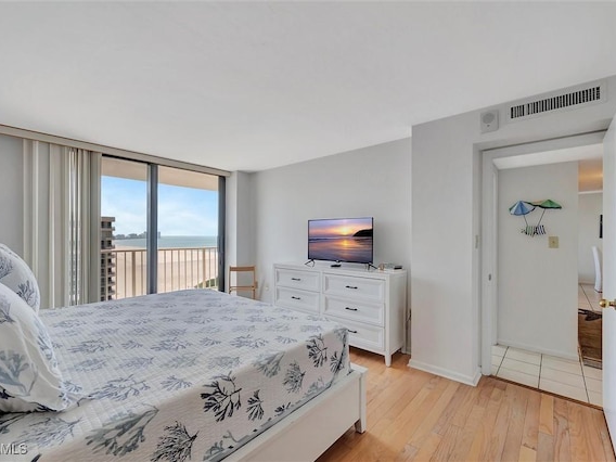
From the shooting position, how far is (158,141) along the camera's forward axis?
3177 mm

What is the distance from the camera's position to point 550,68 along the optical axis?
5.94 feet

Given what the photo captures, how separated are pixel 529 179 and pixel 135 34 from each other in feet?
11.7

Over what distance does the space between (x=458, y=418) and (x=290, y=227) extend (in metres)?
3.01

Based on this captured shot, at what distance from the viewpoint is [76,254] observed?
3.12 m

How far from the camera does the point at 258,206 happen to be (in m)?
4.80

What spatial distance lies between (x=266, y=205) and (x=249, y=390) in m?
3.65

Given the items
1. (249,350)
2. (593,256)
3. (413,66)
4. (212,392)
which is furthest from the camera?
(593,256)

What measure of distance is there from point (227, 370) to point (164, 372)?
0.84ft

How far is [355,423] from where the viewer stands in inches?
72.1

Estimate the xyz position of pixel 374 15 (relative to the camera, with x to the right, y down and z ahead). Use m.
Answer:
(0.31, -1.01, 1.36)

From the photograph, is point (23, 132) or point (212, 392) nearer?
point (212, 392)

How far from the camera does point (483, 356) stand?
2.60 meters

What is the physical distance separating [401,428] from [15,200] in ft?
13.1

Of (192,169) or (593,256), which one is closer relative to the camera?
(192,169)

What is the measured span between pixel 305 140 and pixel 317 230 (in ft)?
3.72

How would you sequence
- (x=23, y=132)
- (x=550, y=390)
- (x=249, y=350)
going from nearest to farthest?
(x=249, y=350) < (x=550, y=390) < (x=23, y=132)

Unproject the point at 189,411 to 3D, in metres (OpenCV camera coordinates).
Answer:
(-0.43, 0.65, 1.02)

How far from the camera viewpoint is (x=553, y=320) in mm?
2912

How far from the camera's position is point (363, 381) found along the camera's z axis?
71.6 inches

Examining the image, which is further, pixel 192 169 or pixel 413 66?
pixel 192 169

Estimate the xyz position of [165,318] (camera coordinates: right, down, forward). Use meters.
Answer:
(-0.96, 0.58, 1.90)

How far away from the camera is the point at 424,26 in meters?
1.44
